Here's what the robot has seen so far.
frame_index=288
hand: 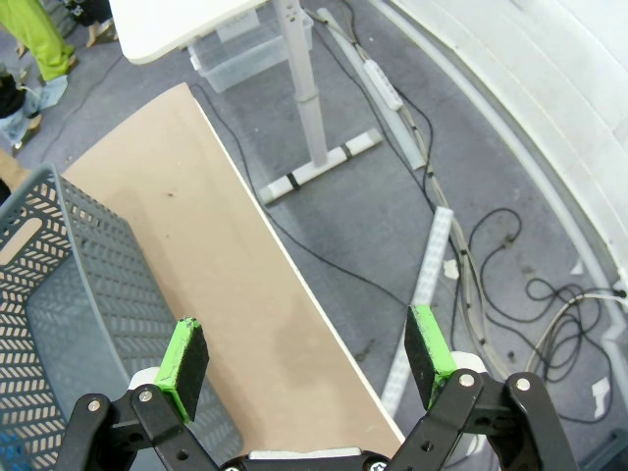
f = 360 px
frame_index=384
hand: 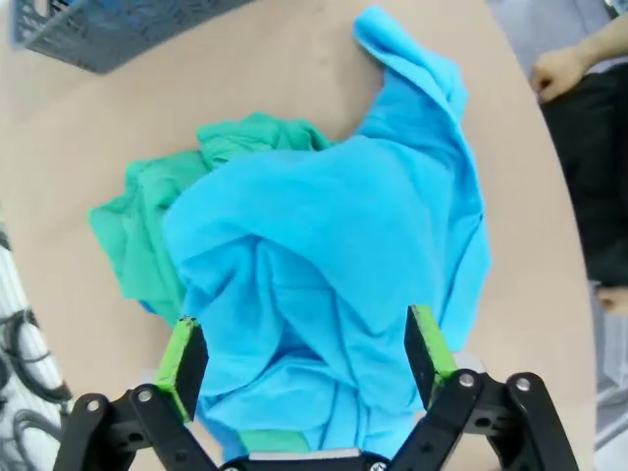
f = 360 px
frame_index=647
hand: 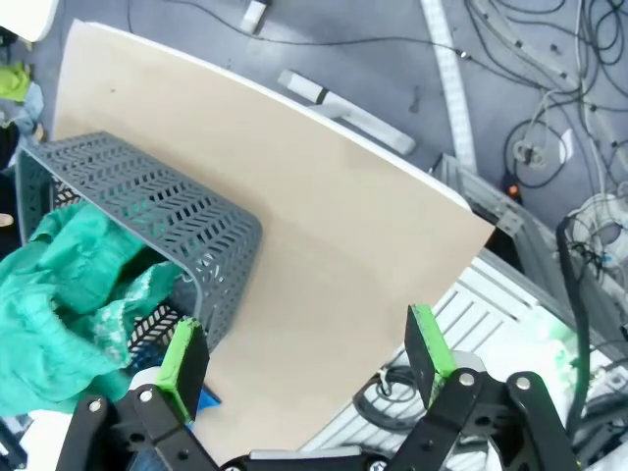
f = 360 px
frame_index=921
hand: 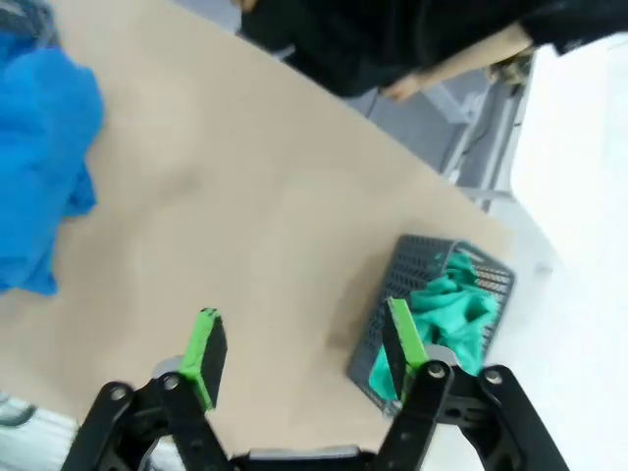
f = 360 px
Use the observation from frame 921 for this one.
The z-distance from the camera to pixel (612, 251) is 49.6 inches.
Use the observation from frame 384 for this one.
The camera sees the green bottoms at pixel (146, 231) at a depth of 7.7 inches.
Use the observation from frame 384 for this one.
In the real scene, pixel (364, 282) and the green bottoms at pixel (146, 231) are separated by 5.1 inches, point to point.
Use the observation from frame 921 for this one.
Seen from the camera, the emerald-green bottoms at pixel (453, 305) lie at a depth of 17.2 inches.
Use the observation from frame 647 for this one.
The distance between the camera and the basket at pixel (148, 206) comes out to 12.1 inches.
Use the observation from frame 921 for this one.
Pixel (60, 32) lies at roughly 12.2 inches from the camera.
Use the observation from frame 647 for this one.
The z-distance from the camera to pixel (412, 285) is 13.4 inches.
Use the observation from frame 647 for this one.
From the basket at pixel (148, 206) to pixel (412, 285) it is 10.4 inches.
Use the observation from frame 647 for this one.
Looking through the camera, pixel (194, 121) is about 13.7 inches away.
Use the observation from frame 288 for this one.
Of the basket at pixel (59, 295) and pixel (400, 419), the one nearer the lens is the basket at pixel (59, 295).
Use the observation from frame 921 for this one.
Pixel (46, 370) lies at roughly 14.8 inches from the camera.
